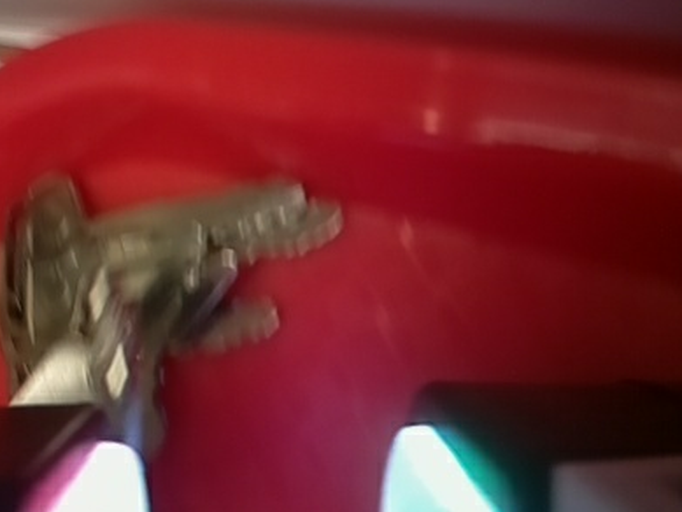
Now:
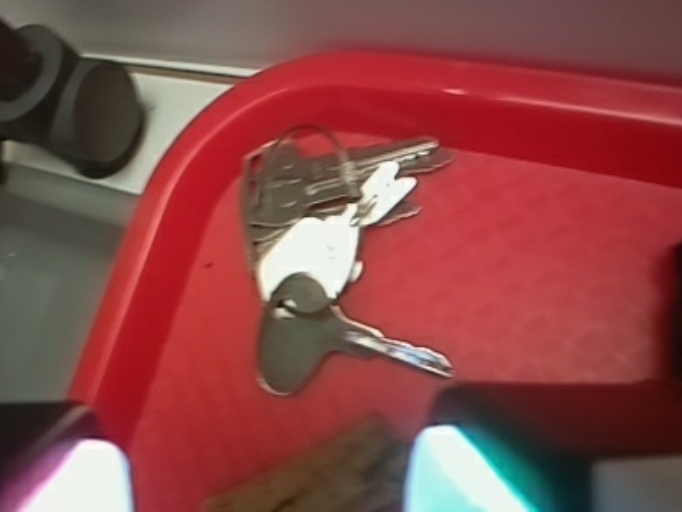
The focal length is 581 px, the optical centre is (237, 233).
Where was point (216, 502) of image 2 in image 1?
out of view
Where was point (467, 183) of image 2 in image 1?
[368, 282]
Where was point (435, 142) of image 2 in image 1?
[309, 196]
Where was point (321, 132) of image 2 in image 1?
[127, 163]
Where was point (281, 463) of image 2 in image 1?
out of view
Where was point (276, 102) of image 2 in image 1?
[26, 119]
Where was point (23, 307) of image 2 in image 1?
out of view
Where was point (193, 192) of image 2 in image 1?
out of view
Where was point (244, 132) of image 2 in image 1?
out of view
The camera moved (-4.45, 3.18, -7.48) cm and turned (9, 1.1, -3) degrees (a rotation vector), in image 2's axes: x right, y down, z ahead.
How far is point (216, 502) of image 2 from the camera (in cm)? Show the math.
In image 1: out of view, so can't triangulate
Depth ≈ 15.1 cm
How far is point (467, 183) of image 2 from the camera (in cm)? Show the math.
In image 1: (368, 282)
Lens distortion: small
With the camera's turn undone = (368, 282) rotated by (-9, -1.1, 3) degrees = (354, 382)
Disparity in y = 382 − 183 = 199 px
Pixels from centre = 382 − 233 = 149 px
Depth = (focal length × move down − pixels from centre × move ahead) / disparity = (581 × 3.18 − 149 × (-7.48)) / 199 = (1847.58 − (-1114.52)) / 199 = 2962.1 / 199 = 14.9 cm
